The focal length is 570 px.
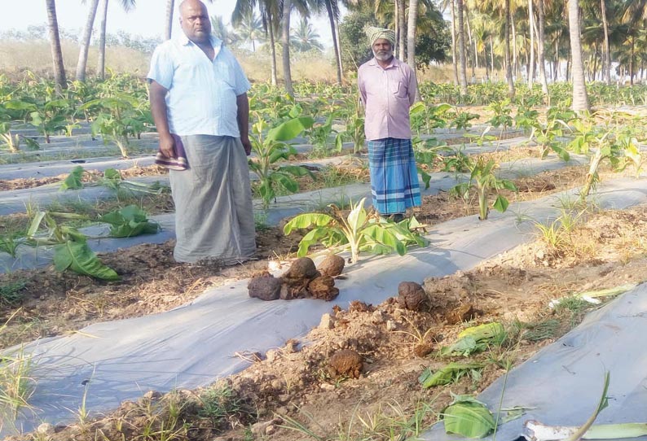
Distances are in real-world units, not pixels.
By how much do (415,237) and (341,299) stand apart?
765 millimetres

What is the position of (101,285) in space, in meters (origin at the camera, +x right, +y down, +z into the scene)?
(-1.27, 0.37, 3.23)

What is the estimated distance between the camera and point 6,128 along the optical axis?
727 cm

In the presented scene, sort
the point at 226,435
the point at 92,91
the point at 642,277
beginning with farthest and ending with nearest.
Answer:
the point at 92,91, the point at 642,277, the point at 226,435

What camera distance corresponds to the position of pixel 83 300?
2969 millimetres

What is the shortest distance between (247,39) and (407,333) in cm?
7290

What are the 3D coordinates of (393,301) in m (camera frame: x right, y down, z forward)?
(0.35, 0.41, 2.88)

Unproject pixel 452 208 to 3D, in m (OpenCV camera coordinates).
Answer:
(1.08, -0.10, 4.75)

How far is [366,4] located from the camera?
26.3m

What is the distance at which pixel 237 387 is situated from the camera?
2.20 meters

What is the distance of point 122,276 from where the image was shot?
11.0 ft

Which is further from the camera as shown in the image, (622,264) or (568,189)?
(568,189)

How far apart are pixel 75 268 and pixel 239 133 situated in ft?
4.08

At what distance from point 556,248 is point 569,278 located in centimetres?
38

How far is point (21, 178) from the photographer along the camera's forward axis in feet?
19.5

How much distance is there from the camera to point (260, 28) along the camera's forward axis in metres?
64.4

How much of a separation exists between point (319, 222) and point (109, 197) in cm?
245

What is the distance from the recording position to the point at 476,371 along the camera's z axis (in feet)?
6.97

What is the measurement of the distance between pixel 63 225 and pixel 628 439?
3.04 m

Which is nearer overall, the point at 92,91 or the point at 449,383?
the point at 449,383

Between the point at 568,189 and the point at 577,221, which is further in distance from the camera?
the point at 568,189

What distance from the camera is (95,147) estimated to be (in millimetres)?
8094

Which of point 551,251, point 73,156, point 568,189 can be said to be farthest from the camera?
point 73,156
